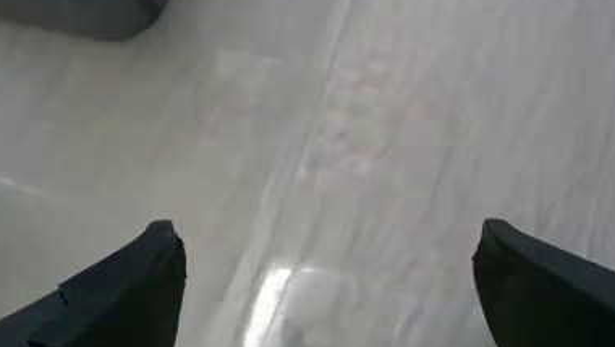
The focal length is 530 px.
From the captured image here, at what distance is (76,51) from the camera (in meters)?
0.249

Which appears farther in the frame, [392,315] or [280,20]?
[280,20]

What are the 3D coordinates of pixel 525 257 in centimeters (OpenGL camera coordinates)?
(3.6, -1.4, -8.9)

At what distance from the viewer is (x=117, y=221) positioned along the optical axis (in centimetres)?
21.4

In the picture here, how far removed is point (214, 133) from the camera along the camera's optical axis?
0.739ft

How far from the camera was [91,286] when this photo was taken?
2.93 inches

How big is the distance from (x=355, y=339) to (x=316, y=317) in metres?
0.016

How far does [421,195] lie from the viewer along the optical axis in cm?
20.7

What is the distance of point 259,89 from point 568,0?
142 millimetres

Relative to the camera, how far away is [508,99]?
218 mm

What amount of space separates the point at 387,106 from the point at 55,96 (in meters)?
0.154

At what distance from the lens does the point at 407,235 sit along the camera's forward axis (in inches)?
7.93

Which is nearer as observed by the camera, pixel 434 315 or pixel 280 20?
pixel 434 315

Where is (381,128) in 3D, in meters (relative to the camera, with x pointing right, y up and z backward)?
(0.030, 0.019, -0.219)

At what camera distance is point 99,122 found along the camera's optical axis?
23.3 cm

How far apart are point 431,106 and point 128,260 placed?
0.164 meters

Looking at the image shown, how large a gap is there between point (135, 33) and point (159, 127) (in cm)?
5.1

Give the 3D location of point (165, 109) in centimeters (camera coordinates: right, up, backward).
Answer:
(-6.4, 2.9, -23.2)

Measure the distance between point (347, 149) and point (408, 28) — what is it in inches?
2.57

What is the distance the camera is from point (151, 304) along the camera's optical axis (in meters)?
0.084
